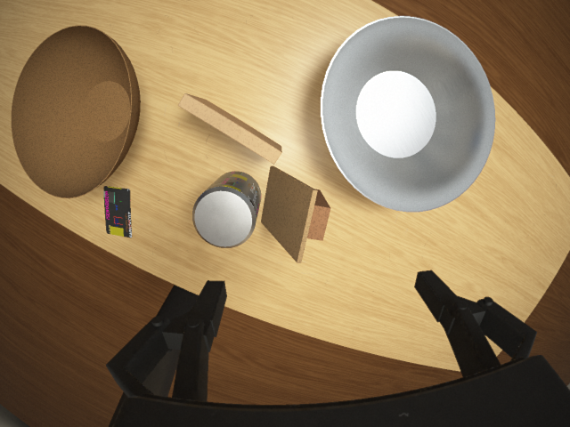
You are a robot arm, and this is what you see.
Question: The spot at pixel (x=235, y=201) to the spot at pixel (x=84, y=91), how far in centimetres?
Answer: 32.4 centimetres

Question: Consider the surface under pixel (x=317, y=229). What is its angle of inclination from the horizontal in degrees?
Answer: 0 deg

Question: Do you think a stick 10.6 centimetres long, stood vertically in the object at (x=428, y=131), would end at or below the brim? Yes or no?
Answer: no

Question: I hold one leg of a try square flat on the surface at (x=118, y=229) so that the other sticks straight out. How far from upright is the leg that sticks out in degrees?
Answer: 0 deg

